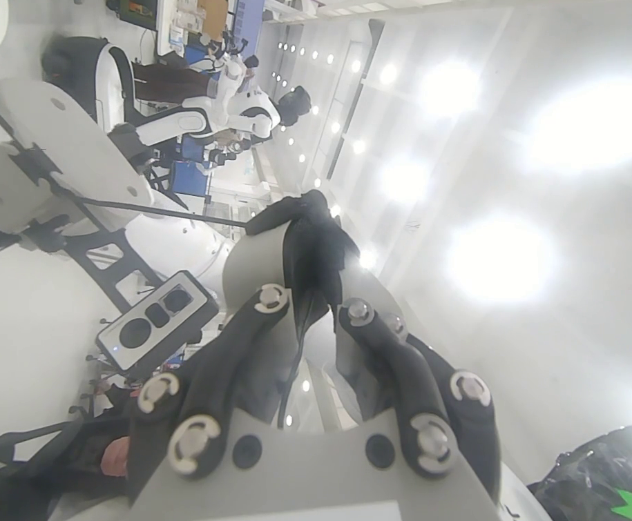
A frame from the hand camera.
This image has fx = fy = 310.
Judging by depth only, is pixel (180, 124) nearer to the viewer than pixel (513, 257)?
Yes.

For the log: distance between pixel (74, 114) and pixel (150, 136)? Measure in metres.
2.53 meters.

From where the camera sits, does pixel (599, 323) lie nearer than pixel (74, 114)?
No.

